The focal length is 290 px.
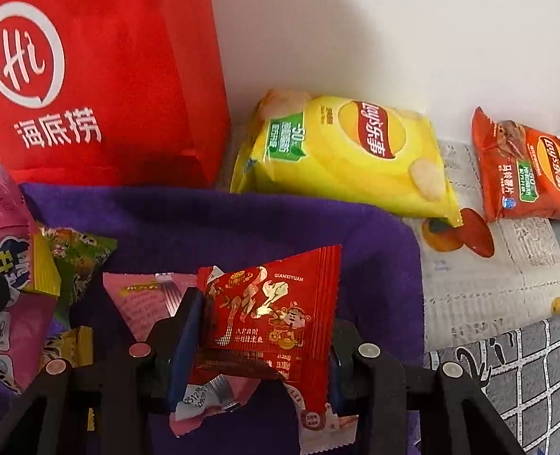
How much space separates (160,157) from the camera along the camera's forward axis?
176 millimetres

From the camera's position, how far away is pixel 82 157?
175mm

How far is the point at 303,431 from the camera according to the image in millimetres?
117

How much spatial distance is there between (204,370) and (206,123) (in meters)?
0.161

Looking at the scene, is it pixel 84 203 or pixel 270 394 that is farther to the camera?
pixel 84 203

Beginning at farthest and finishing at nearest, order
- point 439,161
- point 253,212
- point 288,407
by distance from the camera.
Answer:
point 439,161, point 253,212, point 288,407

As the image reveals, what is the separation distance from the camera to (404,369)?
75 millimetres

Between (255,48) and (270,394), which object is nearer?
(270,394)

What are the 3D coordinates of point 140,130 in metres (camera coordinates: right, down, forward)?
(-0.086, -0.060, 0.157)

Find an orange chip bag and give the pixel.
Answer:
(525, 175)

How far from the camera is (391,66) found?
0.227m

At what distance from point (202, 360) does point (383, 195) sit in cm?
16.3

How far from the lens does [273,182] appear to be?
0.658 feet

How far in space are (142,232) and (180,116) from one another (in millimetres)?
96

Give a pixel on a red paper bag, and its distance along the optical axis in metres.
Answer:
(84,58), 0.112 metres

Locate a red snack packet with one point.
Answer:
(273,314)

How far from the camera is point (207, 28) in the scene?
173mm

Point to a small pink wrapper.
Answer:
(211, 399)

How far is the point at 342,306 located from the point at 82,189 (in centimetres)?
21.2

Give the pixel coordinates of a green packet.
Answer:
(79,254)

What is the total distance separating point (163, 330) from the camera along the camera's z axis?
3.33 inches

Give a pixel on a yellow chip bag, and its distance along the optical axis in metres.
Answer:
(348,155), 0.203 metres

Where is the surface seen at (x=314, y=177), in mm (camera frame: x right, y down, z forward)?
(24, -34, 198)
